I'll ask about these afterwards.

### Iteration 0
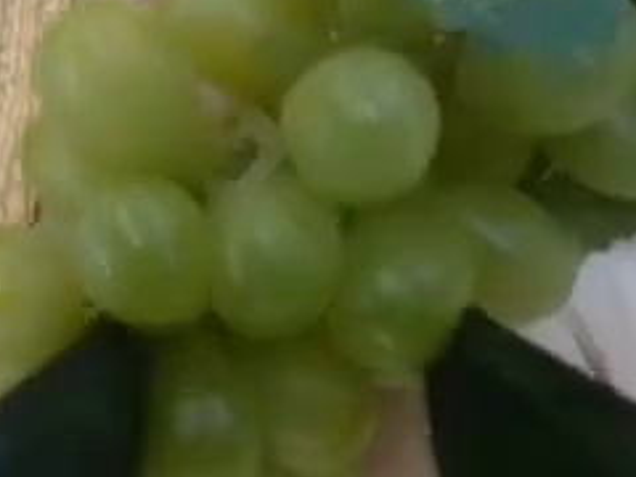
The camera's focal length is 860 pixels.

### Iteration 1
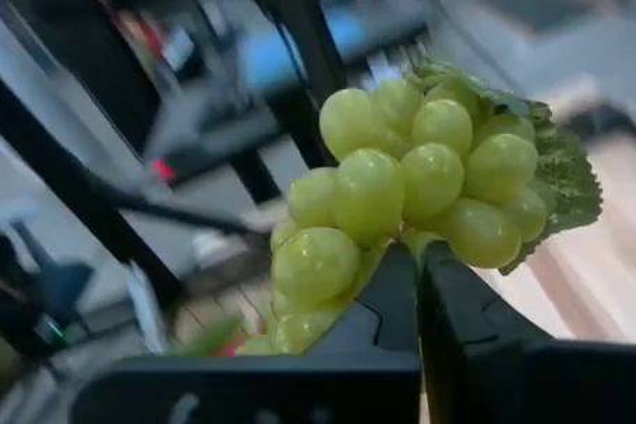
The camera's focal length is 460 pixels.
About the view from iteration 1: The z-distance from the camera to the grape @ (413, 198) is 11.5 cm.
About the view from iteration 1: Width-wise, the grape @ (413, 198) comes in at 1.5 cm.
